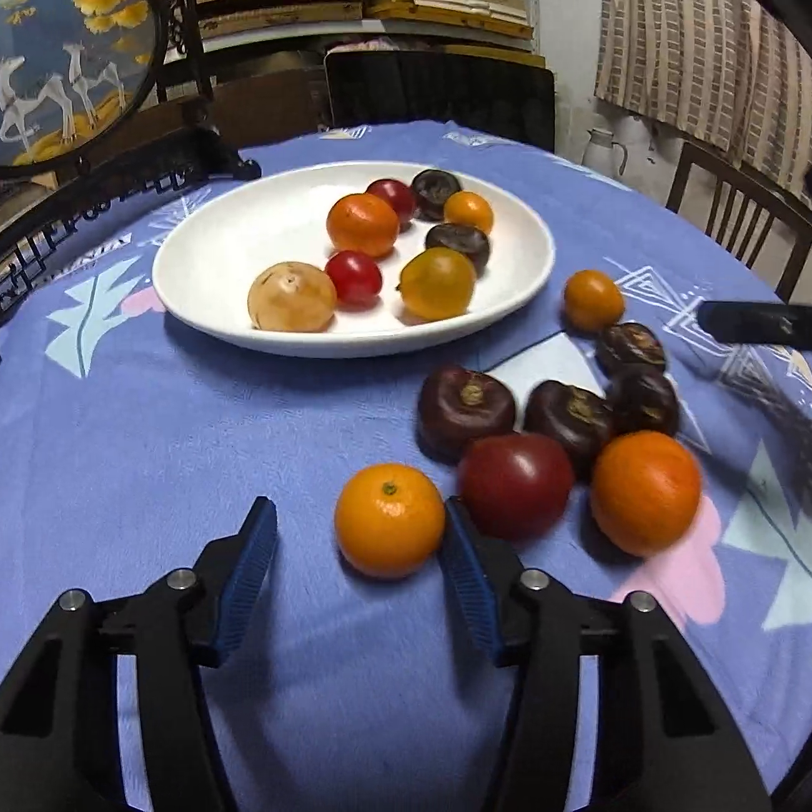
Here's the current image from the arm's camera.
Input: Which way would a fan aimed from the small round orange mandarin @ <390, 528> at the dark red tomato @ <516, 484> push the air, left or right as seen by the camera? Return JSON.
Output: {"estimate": "right"}
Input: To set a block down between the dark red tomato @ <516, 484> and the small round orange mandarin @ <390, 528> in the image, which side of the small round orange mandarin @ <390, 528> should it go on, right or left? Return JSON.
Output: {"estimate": "right"}
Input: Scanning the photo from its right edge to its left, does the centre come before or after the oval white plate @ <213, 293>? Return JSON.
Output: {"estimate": "before"}
